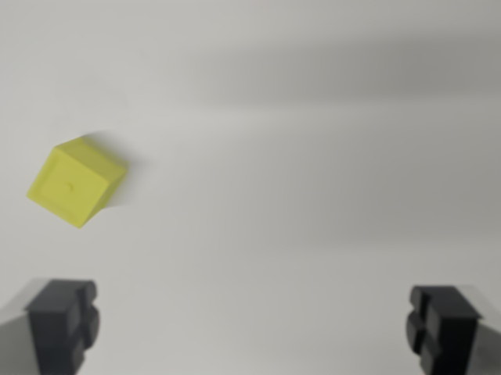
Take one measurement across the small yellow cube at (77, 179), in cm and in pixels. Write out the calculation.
Physical size ≈ 7.6 cm
Endpoints: (55, 214), (98, 147)
Size in the image = √((98 − 55)² + (214 − 147)²) = 80 px
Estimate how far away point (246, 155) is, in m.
0.392
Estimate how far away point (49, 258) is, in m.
0.418
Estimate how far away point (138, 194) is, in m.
0.402
